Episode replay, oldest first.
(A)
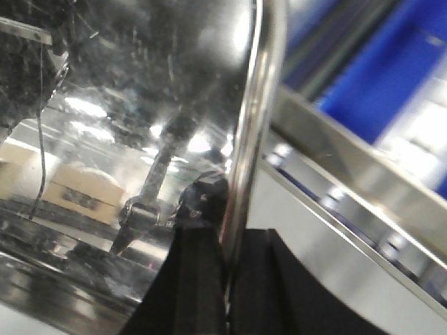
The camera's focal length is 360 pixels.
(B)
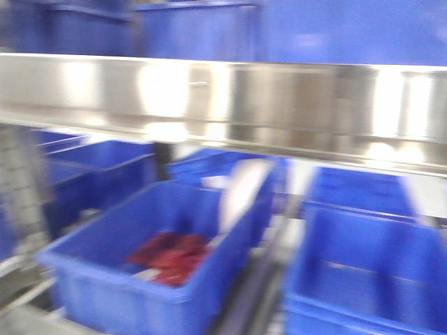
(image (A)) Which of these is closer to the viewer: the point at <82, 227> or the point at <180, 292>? The point at <180, 292> is nearer.
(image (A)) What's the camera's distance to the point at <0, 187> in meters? About 0.164 meters from the camera.
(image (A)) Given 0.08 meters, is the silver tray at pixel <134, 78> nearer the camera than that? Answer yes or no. No.
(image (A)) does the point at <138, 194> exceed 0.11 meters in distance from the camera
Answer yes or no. Yes.
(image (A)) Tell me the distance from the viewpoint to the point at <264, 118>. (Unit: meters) It's about 0.123 meters away.
